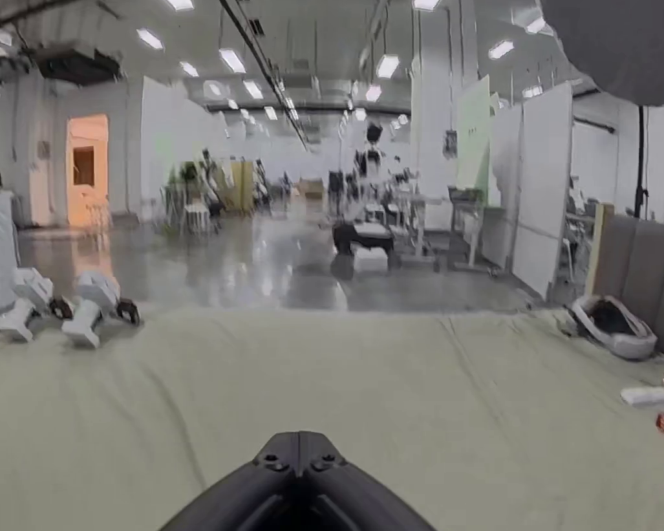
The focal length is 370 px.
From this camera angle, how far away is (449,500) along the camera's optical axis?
0.389 metres

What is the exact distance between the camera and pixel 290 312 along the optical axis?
1.040 m

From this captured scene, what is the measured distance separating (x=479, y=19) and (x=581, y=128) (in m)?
4.073

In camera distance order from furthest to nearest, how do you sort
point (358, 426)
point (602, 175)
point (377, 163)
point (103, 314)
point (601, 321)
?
1. point (602, 175)
2. point (377, 163)
3. point (601, 321)
4. point (103, 314)
5. point (358, 426)

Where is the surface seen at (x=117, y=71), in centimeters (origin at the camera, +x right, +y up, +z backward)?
(-403.4, 382.1, -565.5)

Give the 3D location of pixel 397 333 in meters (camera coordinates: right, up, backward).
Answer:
(0.171, -0.174, -0.927)

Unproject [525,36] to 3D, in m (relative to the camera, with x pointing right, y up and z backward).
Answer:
(3.791, 4.374, -5.580)

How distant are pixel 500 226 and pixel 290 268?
2344 mm

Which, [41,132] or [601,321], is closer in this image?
[601,321]

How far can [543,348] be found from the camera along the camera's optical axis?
83.5 cm

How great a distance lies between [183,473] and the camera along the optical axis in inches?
15.85

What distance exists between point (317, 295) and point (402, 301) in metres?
0.670

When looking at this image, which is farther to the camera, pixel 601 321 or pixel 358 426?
pixel 601 321

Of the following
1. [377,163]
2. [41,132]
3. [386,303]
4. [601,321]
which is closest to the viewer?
[601,321]

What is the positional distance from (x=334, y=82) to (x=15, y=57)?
21.479ft

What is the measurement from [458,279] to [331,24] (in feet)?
18.744

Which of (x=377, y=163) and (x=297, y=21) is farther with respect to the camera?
(x=297, y=21)

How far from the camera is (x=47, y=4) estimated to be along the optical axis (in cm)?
339.9

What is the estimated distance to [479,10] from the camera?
5.307m

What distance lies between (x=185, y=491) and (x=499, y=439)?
0.469m

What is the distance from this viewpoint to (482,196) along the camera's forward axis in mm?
3731

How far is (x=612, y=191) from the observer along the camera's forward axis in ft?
22.186

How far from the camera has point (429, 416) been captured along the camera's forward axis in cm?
57.7
